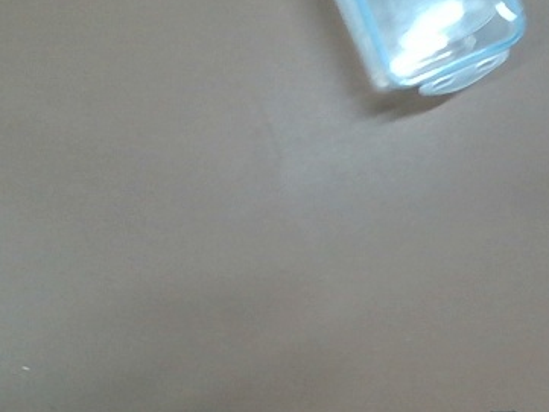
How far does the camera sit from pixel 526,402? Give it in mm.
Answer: Approximately 533 mm.
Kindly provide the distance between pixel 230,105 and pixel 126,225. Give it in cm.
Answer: Approximately 13.7 cm.
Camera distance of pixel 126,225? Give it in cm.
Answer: Approximately 52.8 cm.
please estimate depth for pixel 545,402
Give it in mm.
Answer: Approximately 533 mm.
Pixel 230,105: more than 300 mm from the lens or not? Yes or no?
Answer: Yes.
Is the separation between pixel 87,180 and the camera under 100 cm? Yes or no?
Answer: Yes.
